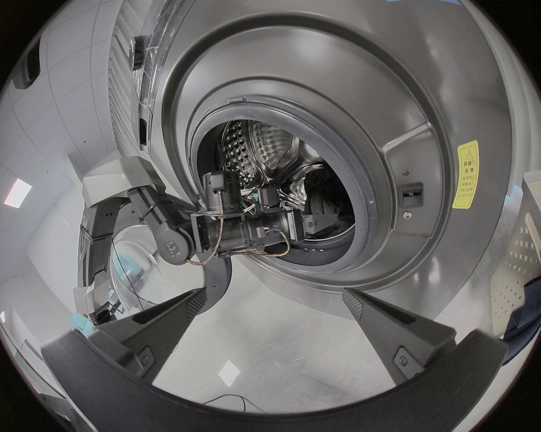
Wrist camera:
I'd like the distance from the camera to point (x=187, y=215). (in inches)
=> 12.8 in.
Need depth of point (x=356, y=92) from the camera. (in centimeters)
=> 7.0 cm.
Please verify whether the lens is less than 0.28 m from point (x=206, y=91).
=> Yes.
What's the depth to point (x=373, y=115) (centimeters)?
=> 7.5 cm.
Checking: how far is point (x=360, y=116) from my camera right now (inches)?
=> 3.2 in.
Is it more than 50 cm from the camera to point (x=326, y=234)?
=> No.
